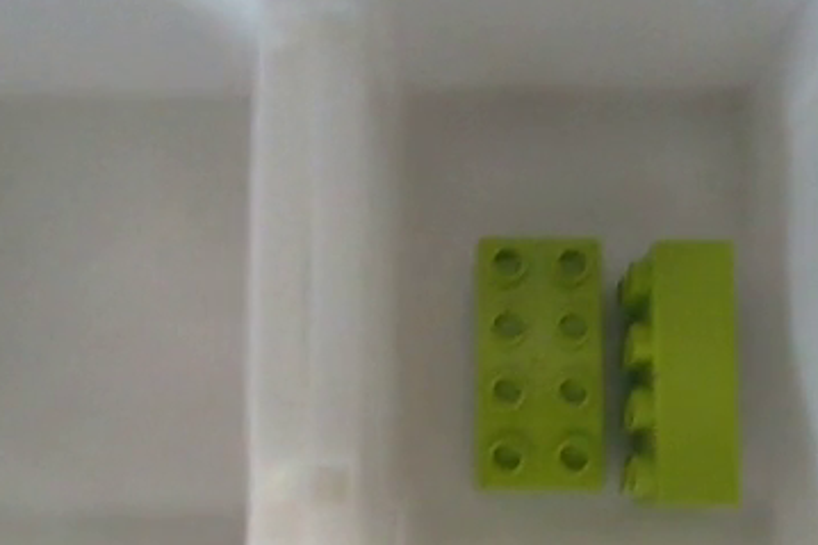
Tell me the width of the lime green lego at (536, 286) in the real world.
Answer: Approx. 1.2 in.
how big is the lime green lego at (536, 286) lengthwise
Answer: Approx. 2.4 in.
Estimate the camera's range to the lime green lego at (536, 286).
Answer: Approx. 8.8 in.
